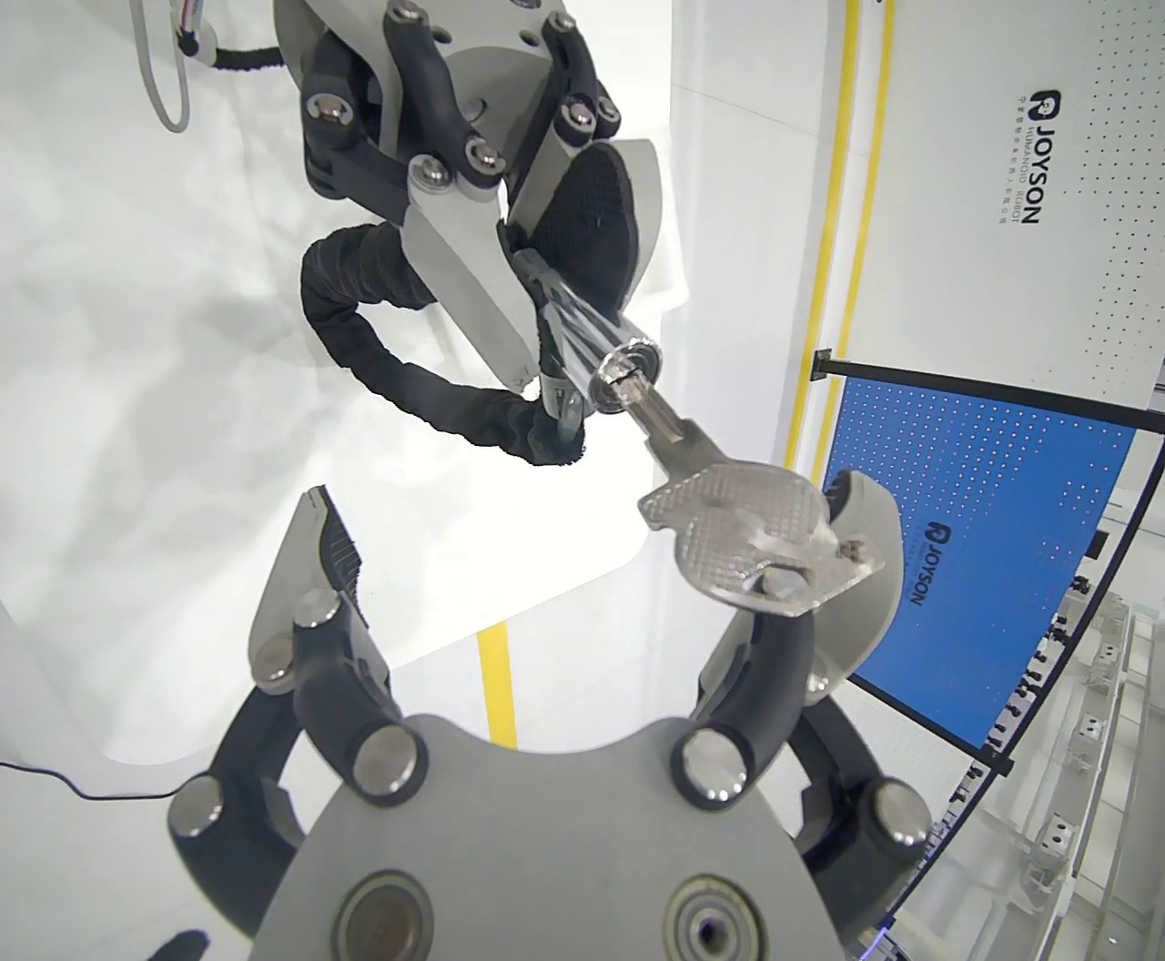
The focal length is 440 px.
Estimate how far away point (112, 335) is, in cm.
26.1
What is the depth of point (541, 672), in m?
1.570
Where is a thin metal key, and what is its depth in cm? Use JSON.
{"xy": [758, 541], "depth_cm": 7.8}
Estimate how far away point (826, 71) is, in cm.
139.6
